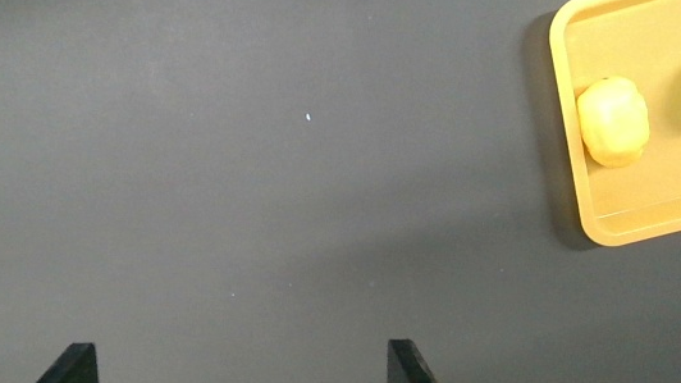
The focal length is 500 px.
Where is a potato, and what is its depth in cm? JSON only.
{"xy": [613, 123], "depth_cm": 47.9}
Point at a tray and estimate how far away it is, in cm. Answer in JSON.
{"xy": [630, 226], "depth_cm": 53.0}
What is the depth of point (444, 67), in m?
0.52
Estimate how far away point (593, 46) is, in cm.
51.2
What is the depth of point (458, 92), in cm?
52.7
